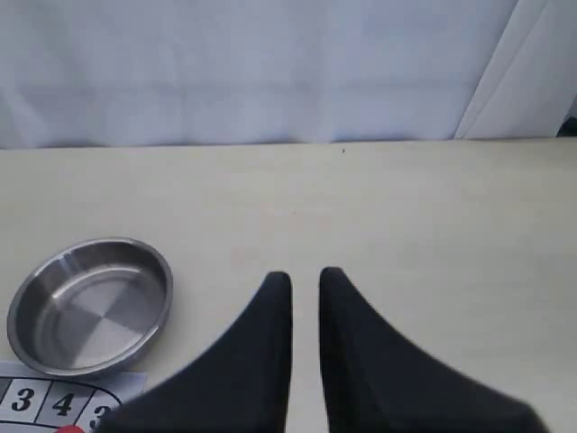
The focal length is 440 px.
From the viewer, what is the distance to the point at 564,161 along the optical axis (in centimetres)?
76.5

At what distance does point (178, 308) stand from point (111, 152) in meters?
0.339

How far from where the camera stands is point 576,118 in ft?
2.614

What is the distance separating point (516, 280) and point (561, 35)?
0.356 m

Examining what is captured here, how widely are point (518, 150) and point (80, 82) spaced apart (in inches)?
28.62

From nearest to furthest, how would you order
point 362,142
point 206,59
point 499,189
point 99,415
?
1. point 99,415
2. point 206,59
3. point 499,189
4. point 362,142

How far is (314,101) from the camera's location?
717 mm

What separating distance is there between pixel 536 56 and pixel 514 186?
0.652ft

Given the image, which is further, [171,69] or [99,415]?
[171,69]

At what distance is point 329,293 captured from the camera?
0.100m

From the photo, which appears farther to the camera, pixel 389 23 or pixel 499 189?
pixel 499 189

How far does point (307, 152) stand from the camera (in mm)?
772

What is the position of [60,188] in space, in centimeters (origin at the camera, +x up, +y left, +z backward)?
(1.7, 35.4, -69.9)

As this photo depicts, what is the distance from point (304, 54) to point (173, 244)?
33.1 centimetres

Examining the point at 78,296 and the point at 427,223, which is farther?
the point at 427,223

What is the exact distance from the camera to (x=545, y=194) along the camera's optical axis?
70.9 cm

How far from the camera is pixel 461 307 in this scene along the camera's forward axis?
56.6 centimetres

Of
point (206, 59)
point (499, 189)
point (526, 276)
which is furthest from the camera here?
point (499, 189)

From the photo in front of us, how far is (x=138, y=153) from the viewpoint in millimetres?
761

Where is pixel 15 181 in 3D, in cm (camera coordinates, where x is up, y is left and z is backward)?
(2.7, 42.8, -70.7)

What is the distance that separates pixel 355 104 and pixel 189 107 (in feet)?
0.882

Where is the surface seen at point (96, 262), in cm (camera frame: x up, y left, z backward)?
(-8.1, 24.7, -57.7)

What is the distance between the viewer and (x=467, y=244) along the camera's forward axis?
25.01 inches
